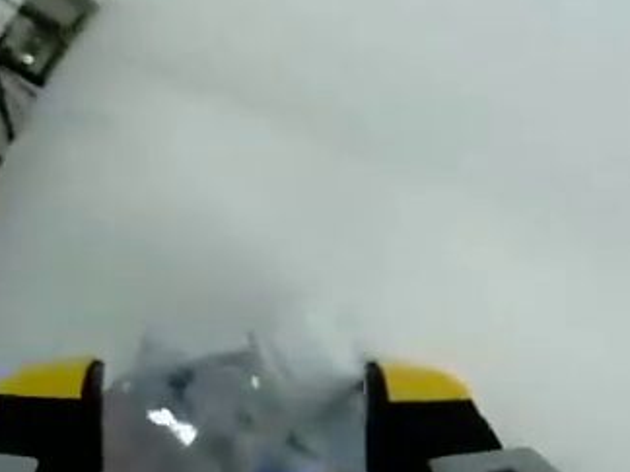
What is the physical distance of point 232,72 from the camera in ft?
0.695

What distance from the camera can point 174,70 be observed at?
238 millimetres

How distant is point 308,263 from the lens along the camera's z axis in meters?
0.161

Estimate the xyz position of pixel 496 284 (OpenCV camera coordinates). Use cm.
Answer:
(6.1, 1.7, 12.9)

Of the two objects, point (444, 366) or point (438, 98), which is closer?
point (444, 366)

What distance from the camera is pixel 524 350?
11.8 cm

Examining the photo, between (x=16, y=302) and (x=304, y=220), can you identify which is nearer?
(x=304, y=220)

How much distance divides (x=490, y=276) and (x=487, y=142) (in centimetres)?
4.9

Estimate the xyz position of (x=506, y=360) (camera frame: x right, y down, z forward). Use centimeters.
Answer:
(6.3, 4.1, 12.0)

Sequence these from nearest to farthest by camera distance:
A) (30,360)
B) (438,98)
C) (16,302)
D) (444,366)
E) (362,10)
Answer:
(444,366) < (438,98) < (362,10) < (30,360) < (16,302)

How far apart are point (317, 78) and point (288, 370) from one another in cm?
12.9

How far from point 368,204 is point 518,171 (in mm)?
59

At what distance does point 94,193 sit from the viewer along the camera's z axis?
0.236 meters

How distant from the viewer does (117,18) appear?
309 mm

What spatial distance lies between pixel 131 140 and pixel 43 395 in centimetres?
19.7

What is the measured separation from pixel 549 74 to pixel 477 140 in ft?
0.142

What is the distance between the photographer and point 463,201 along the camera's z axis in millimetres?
141

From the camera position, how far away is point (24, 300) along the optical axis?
0.793 feet

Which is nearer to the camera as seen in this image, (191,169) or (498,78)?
(498,78)

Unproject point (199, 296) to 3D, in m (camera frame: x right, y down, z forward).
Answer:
(-0.050, 0.027, 0.177)

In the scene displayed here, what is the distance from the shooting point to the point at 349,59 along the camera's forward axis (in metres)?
0.180

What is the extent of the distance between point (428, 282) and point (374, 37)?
0.115 metres

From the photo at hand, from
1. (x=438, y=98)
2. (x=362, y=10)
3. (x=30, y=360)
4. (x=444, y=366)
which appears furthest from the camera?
(x=30, y=360)
